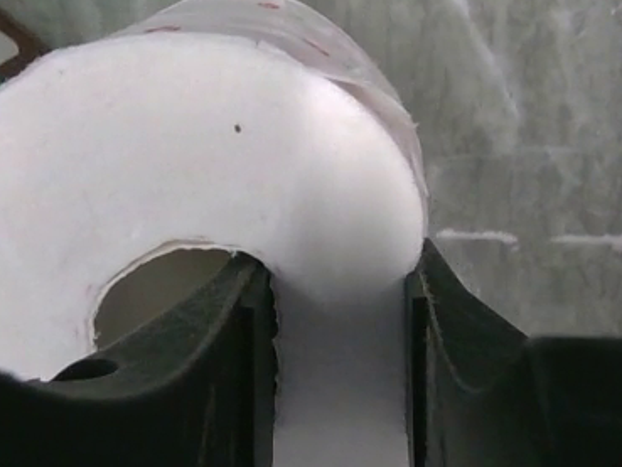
what is distance of the white roll seen at [160, 187] to the camera
Give it in m. Digits only. 0.113
Is pixel [508, 289] at a shallower depth than pixel [275, 241]? True or false? False
What distance separates pixel [361, 36] from the camera, in m? Digits only. 0.212
Now determine: pixel [83, 405] or pixel [457, 208], which is farther from the camera? pixel [457, 208]
Q: distance between pixel [275, 241] and pixel [361, 36], in m? Digits only. 0.117
Camera distance of pixel [86, 365], in m? Digits only. 0.082
Along the viewing direction, how far away is pixel [339, 435], in m? Digits only. 0.135
how far the white roll seen at [160, 187] from pixel [508, 289]
Give it in m. Digits only. 0.176
